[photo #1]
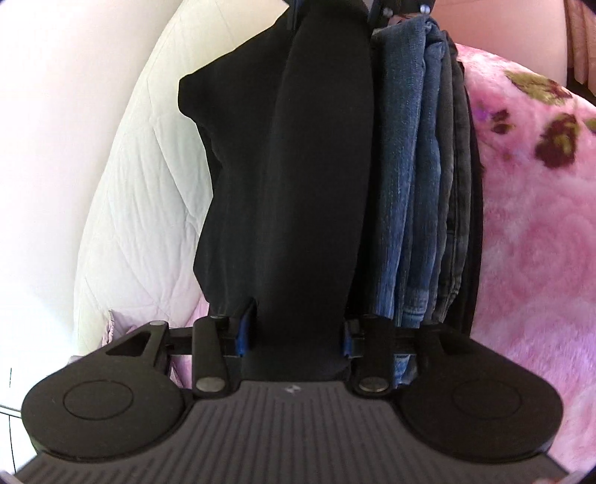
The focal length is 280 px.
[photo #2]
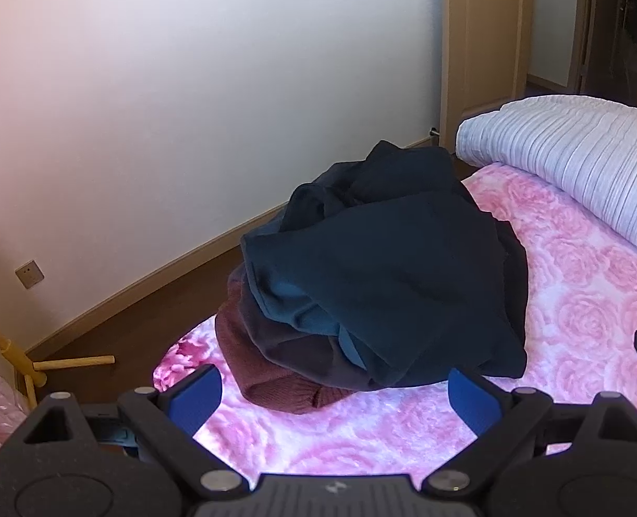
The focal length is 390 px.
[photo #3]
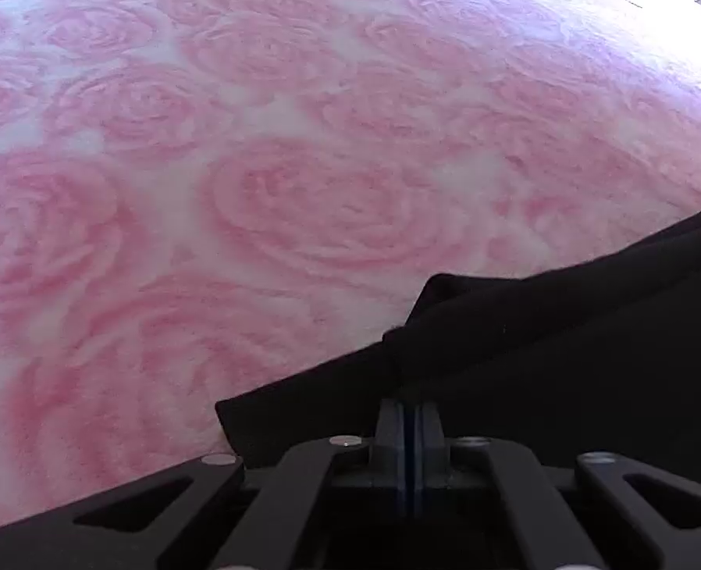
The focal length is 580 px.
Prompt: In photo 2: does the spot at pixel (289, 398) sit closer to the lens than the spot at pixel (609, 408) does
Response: No

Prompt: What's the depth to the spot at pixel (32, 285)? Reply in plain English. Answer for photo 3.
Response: From where the picture was taken, the spot at pixel (32, 285) is about 21.3 centimetres away.

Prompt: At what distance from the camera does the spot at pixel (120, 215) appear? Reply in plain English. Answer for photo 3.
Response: The estimated depth of the spot at pixel (120, 215) from the camera is 25.3 centimetres.

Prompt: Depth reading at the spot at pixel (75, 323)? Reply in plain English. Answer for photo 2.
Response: The distance between the lens and the spot at pixel (75, 323) is 120.9 centimetres.

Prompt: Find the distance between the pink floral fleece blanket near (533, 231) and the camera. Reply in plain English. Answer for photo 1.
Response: Relative to the camera, the pink floral fleece blanket near (533, 231) sits at a depth of 14.5 centimetres.

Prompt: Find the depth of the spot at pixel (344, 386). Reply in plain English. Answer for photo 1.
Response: The distance from the camera to the spot at pixel (344, 386) is 6.2 centimetres.

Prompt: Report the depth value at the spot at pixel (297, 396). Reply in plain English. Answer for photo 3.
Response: Measured from the camera, the spot at pixel (297, 396) is 17.2 centimetres away.

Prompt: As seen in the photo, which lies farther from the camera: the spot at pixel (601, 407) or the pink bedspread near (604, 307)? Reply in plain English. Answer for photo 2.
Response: In terms of distance to the camera, between the spot at pixel (601, 407) and the pink bedspread near (604, 307) the larger belongs to the pink bedspread near (604, 307).

